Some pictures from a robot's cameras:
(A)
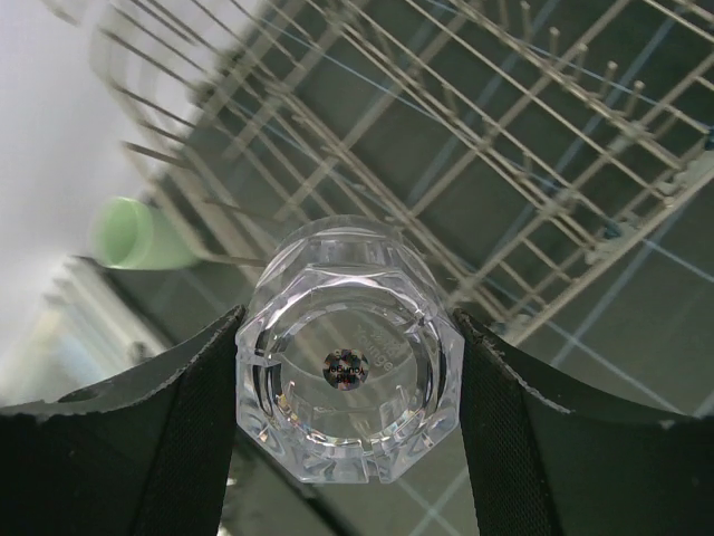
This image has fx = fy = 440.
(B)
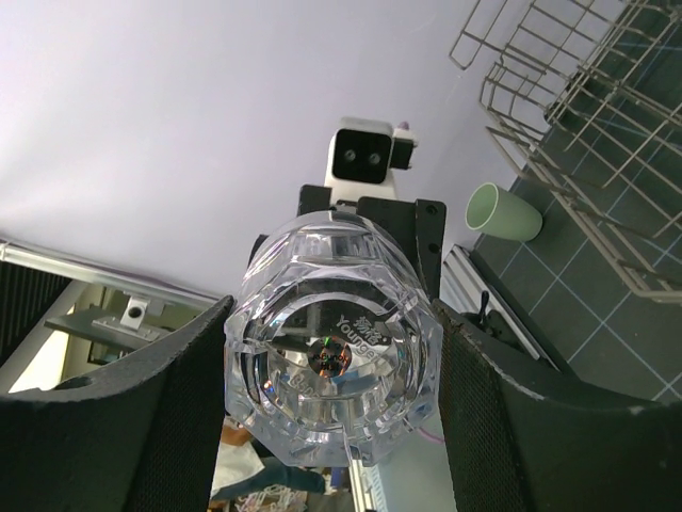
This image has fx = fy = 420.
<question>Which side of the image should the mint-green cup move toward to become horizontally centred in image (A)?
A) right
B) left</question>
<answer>A</answer>
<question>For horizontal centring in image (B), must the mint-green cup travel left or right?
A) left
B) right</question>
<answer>A</answer>
